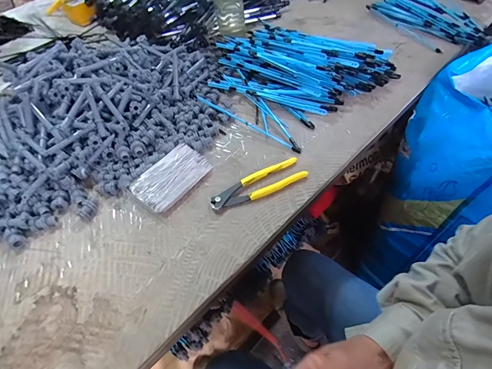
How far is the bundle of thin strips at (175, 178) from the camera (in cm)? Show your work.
Edges: (141, 203), (199, 152)
True span across the line of sight ≈ 13.3 cm
Span in the image = √((199 - 141)² + (203 - 152)²) = 77 px
Focal length ≈ 300 px
Depth = focal length × true span / span in the image = 300 × 13.3 / 77 = 51.8 cm
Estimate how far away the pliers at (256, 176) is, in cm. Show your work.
Edges: (213, 209), (297, 158)
True span across the line of sight ≈ 16.4 cm
Span in the image = √((297 - 213)² + (209 - 158)²) = 98 px
Depth = focal length × true span / span in the image = 300 × 16.4 / 98 = 50.2 cm
